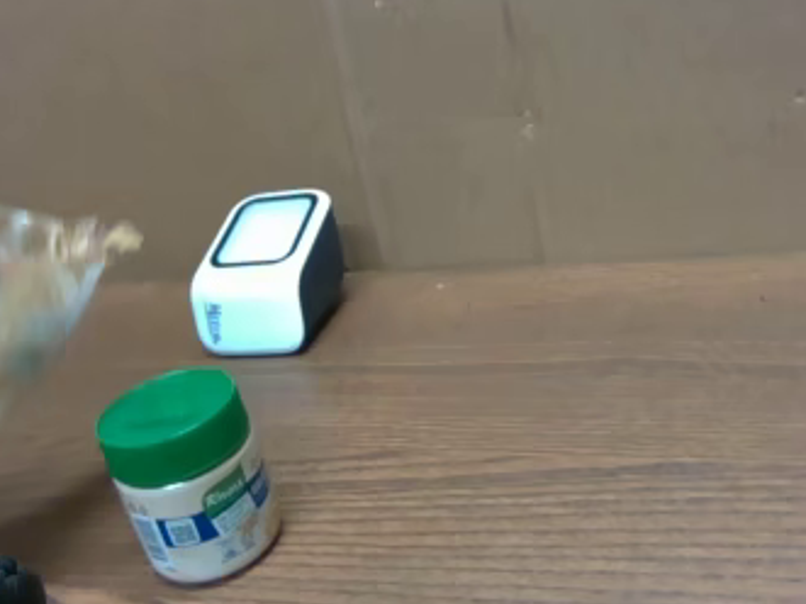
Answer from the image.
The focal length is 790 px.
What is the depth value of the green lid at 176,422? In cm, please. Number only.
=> 35.0
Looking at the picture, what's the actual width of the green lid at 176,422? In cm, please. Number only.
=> 6.2
